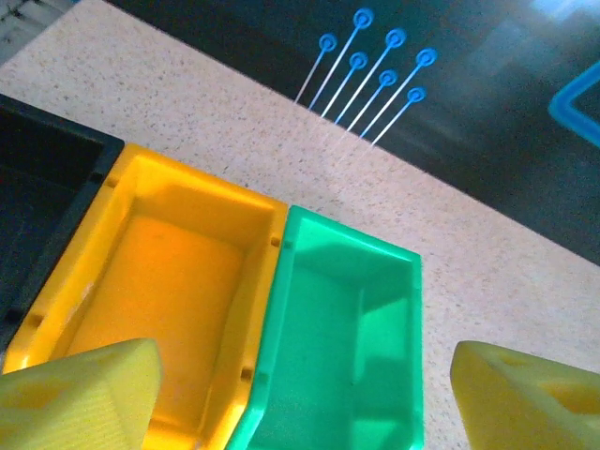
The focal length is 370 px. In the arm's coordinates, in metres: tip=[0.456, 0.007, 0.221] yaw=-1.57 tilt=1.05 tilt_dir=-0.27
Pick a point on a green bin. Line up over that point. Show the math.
Green bin: at (338, 383)
Where the gripper would land: (184, 401)
Error right in the image: about 0.125 m
Error up in the image: about 0.018 m
Image right, in the arm's axes = (cos(yaw), sin(yaw)) = (cos(-1.57), sin(-1.57)) = (0.001, -1.000)
Image up, in the arm's axes = (-sin(yaw), cos(yaw)) = (1.000, 0.001)
Move = error right * image right + error up * image up = 0.125 * (0.001, -1.000) + 0.018 * (1.000, 0.001) = (0.018, -0.125) m
New position = tip + move = (0.456, 0.007) + (0.018, -0.125) = (0.474, -0.118) m
Length of the move = sqrt(0.018^2 + (-0.125)^2) = 0.126 m
Lined up before moving (within 0.02 m)? 0.126 >= 0.02, so no
